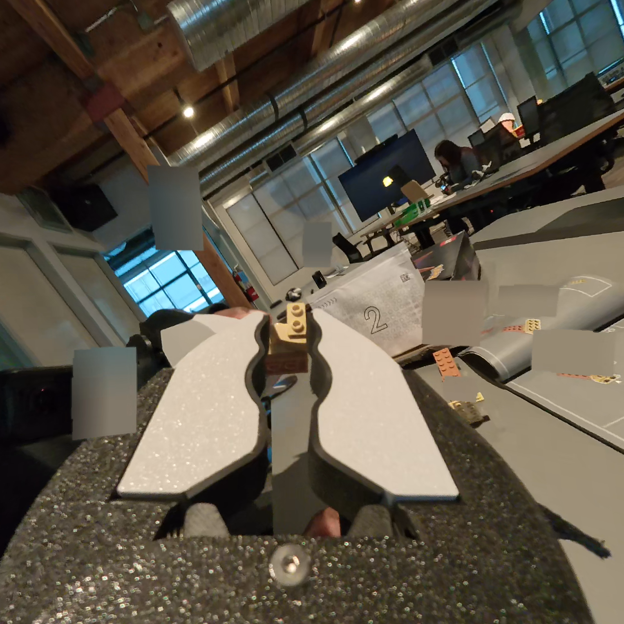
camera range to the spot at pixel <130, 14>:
2.83 m
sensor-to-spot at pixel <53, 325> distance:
2.54 m
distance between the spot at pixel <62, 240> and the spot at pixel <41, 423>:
4.13 m
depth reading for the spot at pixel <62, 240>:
3.35 m
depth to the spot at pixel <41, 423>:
0.18 m
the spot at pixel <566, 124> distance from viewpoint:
2.87 m
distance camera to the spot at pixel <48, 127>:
2.82 m
